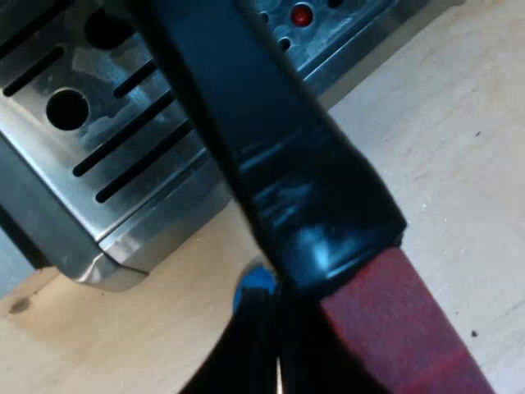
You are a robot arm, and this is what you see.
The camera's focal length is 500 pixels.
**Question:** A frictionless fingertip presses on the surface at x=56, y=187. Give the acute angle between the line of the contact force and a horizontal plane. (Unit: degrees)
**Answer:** 88

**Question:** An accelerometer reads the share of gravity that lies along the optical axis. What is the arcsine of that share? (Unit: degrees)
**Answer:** 85

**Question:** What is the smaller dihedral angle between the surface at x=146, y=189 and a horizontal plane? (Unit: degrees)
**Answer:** 24

